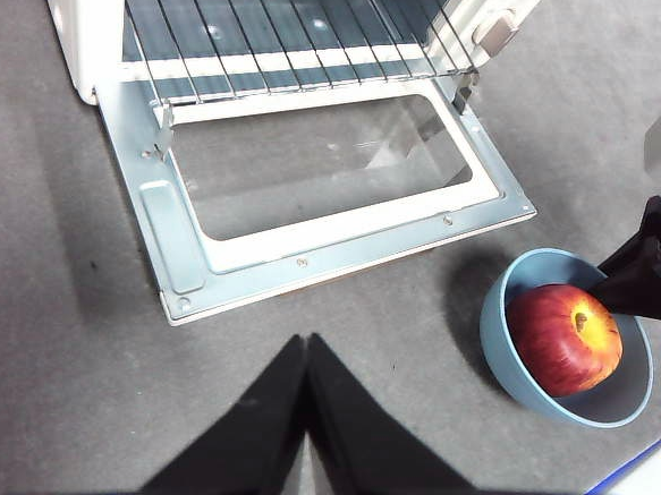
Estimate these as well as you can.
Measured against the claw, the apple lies right.
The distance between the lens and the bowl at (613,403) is 0.340 m.
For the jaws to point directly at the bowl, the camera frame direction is down.
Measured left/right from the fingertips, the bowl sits 0.201 m right.
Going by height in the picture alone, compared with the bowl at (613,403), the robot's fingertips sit higher.
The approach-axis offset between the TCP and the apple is 0.181 m.
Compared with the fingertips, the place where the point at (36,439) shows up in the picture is lower.
